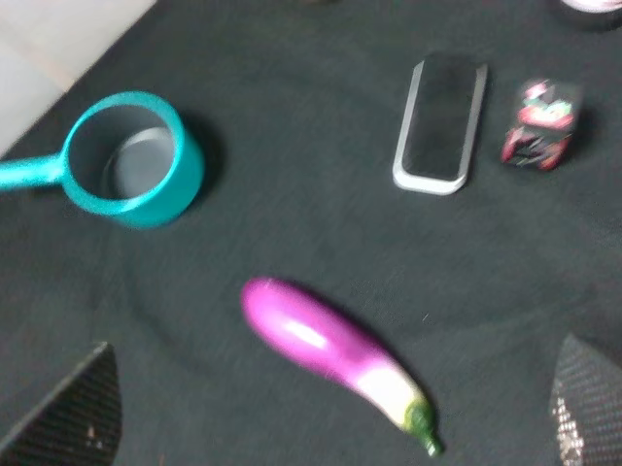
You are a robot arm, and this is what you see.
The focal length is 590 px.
Q1. For this image, determine the depth of the surface at 80,281. Answer in cm. A rough figure will do.
A1. 56 centimetres

Q2. The surface at 487,368 is how far from the camera? Answer in cm. A rough figure will do.
A2. 47 centimetres

Q3. How far apart are the surface at 92,301 and the surface at 532,18 in real space, point to point? Answer in cm. A rough figure will do.
A3. 49 centimetres

Q4. Depth order question: does the surface at 532,18 come after the surface at 555,312 going away from the camera? Write 1 for yes and 0 for no.
A4. 1

Q5. The surface at 573,33 — depth? Answer in cm. A rough figure will do.
A5. 55 centimetres

Q6. If I'm looking through this camera, how far away is the surface at 239,305? Answer in cm. A rough figure will do.
A6. 53 centimetres

Q7. Estimate depth: the surface at 92,301. Answer in cm. A rough figure will do.
A7. 56 centimetres

